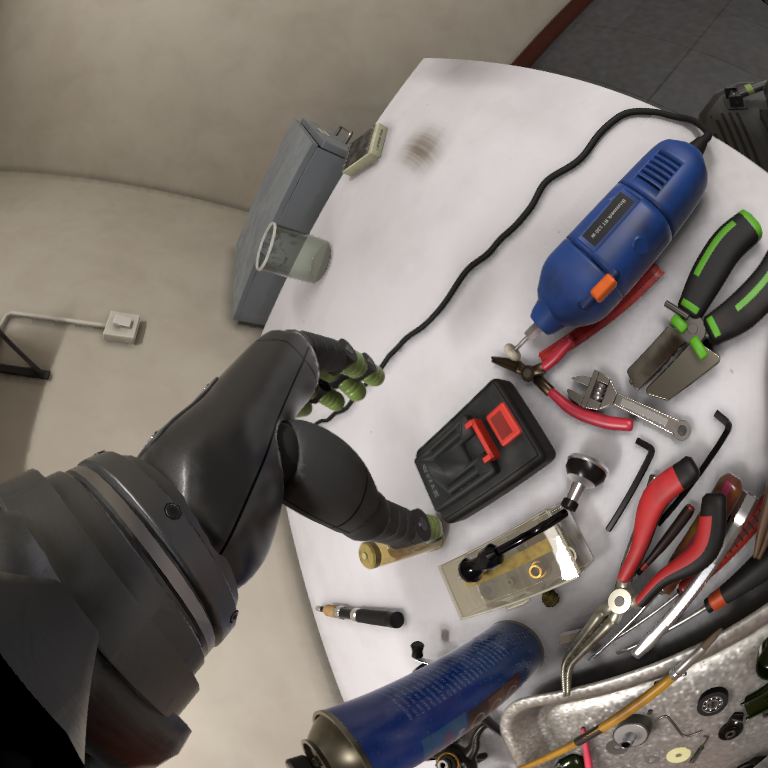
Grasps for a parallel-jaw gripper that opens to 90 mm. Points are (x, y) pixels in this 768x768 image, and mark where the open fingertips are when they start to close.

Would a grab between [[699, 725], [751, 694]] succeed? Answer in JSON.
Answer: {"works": false, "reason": "slips"}

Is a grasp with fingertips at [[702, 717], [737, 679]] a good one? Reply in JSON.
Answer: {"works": true}

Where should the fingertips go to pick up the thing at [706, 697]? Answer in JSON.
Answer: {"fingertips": [[699, 723], [728, 668]]}

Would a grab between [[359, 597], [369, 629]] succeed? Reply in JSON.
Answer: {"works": true}

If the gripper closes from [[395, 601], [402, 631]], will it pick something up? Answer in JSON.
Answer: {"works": false, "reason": "off_balance"}

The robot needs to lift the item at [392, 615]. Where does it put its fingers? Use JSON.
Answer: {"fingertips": [[357, 599], [364, 626]]}

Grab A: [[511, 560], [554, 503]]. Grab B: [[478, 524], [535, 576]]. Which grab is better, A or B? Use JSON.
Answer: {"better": "B", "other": "too_narrow"}

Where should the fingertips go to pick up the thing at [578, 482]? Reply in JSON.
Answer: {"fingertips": [[511, 501], [552, 565]]}

